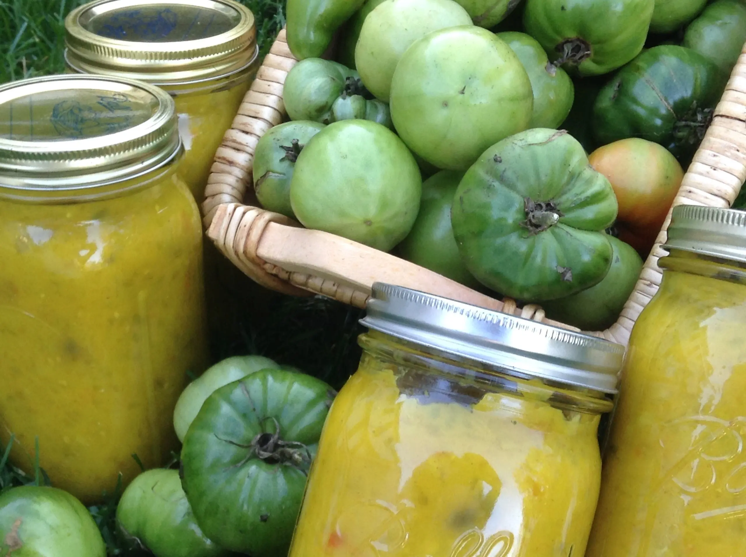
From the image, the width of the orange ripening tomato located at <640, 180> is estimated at 3.7cm.
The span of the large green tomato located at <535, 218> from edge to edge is 5.7cm.
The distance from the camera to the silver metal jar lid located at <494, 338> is 31.5cm.
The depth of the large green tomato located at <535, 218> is 36.4cm.
